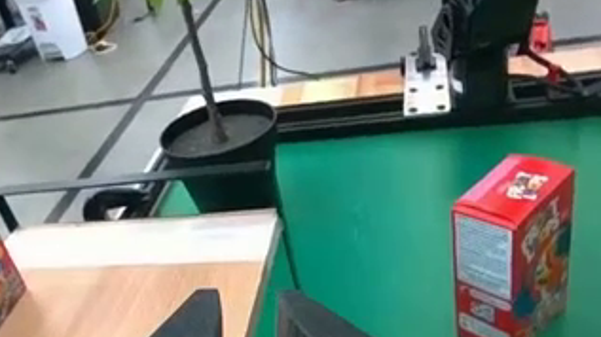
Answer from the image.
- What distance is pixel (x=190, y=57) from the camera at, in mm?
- 3565 mm
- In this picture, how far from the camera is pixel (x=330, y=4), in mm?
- 3990 mm
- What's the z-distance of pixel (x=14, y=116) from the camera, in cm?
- 331.7 cm
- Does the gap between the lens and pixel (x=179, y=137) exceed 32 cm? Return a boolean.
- true
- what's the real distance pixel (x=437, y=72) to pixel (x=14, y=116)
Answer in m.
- 3.089 m
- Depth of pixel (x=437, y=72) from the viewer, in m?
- 0.811 m
